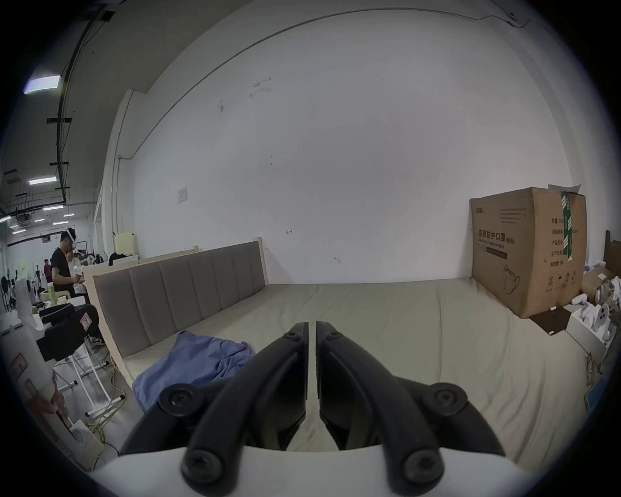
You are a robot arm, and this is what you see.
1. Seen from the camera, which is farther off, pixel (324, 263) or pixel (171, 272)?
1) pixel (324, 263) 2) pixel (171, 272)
1)
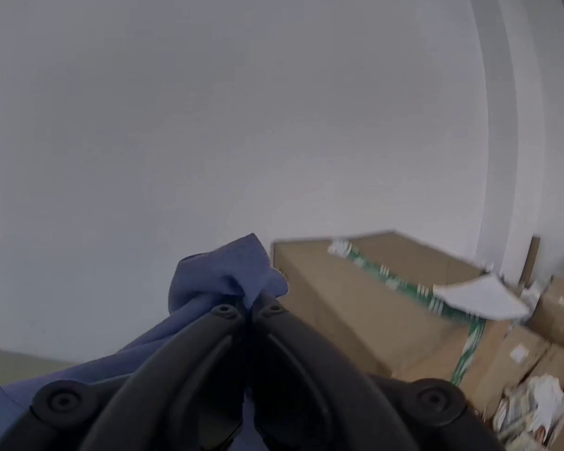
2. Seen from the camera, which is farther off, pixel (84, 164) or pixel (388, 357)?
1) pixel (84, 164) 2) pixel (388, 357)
1)
